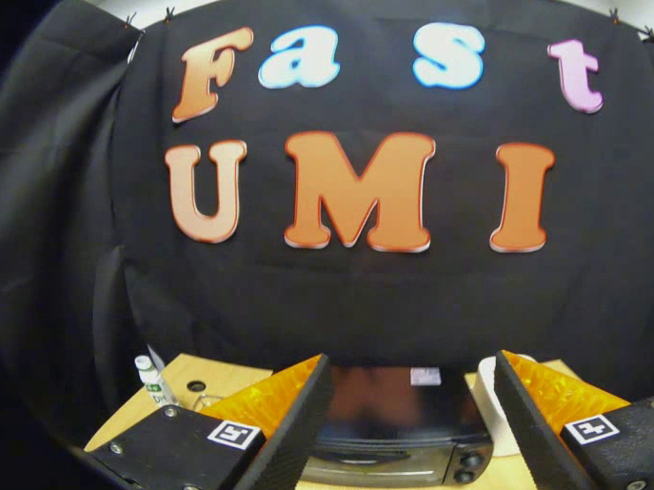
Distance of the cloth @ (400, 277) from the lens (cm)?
Approximately 71.3 centimetres

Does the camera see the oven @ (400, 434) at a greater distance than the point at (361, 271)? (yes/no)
No

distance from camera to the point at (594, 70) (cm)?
Approximately 49.1 centimetres

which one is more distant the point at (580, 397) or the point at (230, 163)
The point at (230, 163)

